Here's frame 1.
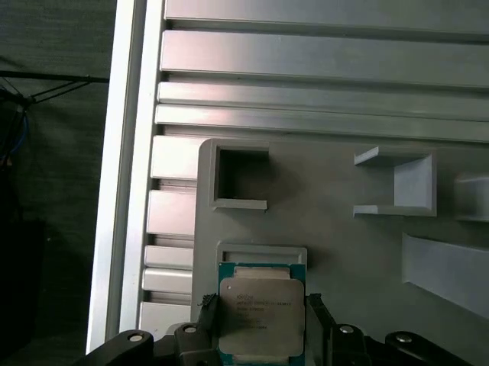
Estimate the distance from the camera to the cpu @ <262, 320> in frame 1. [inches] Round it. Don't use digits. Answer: six inches
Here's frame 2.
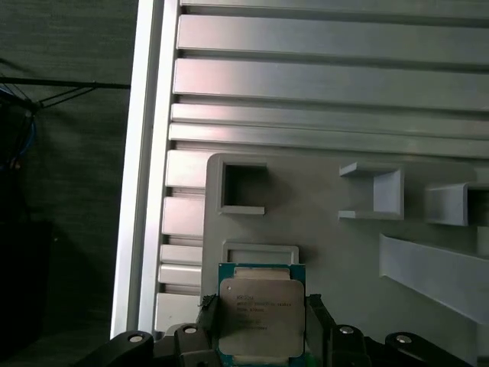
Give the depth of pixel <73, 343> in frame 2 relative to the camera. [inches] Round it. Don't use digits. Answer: forty-two inches
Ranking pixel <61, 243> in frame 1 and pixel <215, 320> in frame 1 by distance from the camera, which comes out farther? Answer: pixel <61, 243> in frame 1
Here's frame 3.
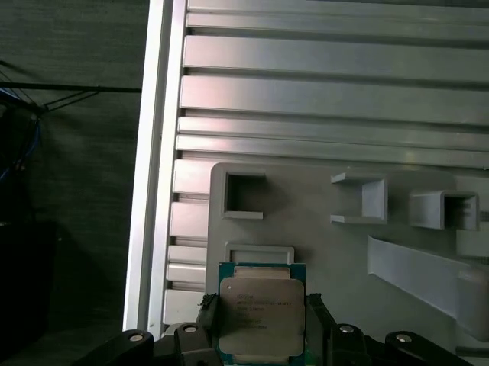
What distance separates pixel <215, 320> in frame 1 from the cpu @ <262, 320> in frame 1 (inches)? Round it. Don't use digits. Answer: one inch
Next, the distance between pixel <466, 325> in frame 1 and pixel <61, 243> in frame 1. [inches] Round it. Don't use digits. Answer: forty-six inches
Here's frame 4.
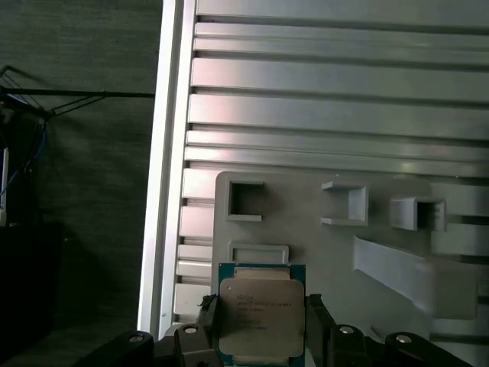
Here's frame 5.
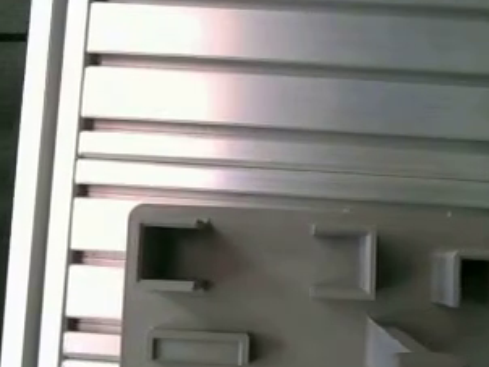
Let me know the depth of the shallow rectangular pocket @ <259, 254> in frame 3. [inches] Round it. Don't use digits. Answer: ten inches
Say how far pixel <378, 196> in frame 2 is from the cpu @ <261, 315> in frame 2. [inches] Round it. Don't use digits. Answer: five inches
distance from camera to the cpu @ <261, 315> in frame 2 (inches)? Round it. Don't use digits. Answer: six inches
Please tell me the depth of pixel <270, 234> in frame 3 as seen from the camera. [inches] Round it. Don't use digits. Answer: ten inches
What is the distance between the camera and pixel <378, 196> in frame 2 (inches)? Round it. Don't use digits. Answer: nine inches
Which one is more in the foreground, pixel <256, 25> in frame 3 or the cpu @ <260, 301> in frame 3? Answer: the cpu @ <260, 301> in frame 3
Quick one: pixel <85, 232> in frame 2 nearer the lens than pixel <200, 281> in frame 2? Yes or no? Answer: no
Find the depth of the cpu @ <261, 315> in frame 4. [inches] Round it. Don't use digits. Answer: six inches
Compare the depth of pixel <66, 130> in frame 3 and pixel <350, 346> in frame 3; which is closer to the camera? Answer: pixel <350, 346> in frame 3
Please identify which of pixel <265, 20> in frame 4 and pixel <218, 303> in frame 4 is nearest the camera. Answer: pixel <218, 303> in frame 4
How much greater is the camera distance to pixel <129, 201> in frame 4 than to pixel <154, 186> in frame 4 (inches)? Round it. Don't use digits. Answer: thirty-three inches
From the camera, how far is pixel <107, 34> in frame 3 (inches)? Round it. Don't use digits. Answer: forty-six inches
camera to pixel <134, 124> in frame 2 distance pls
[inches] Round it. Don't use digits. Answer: ten inches
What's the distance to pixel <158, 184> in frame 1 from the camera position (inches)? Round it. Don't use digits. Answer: nine inches
